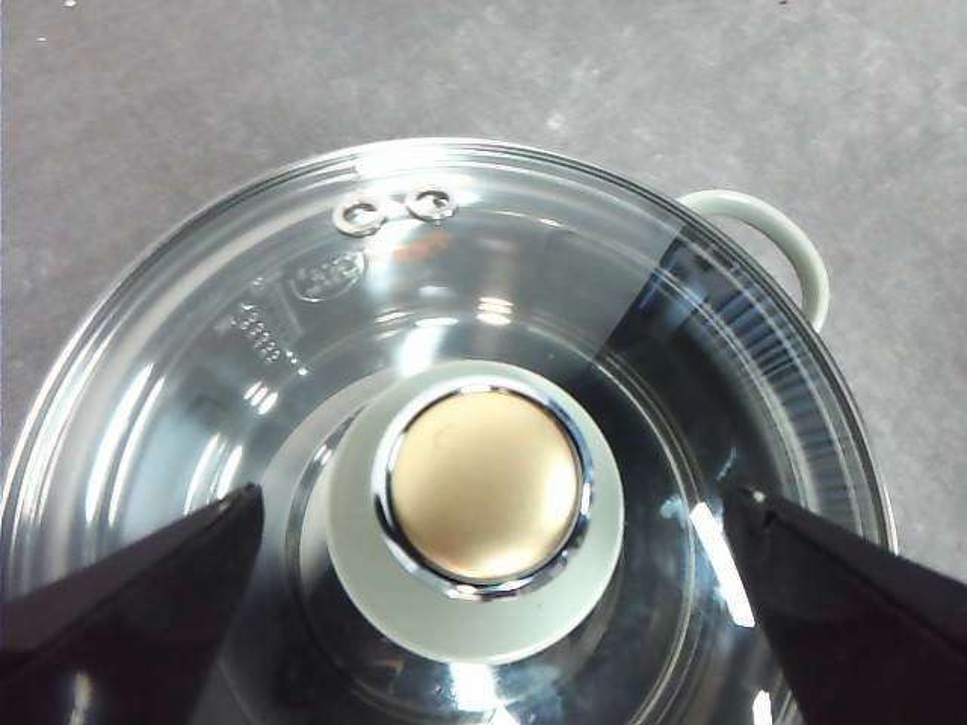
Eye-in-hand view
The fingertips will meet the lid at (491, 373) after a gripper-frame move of 0 cm left, 2 cm up and 3 cm forward.
